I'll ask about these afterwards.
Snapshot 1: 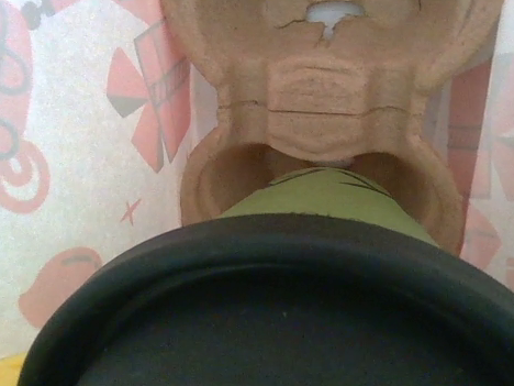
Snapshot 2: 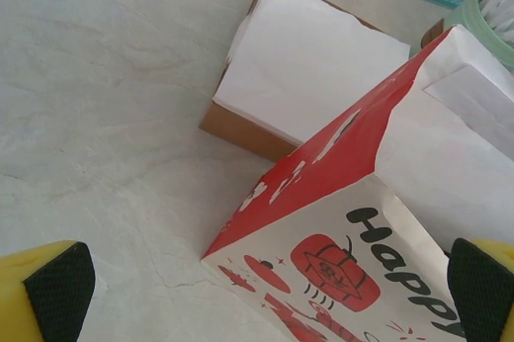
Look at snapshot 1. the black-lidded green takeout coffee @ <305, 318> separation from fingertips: 4 centimeters
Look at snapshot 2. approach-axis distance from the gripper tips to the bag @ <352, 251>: 5 centimeters
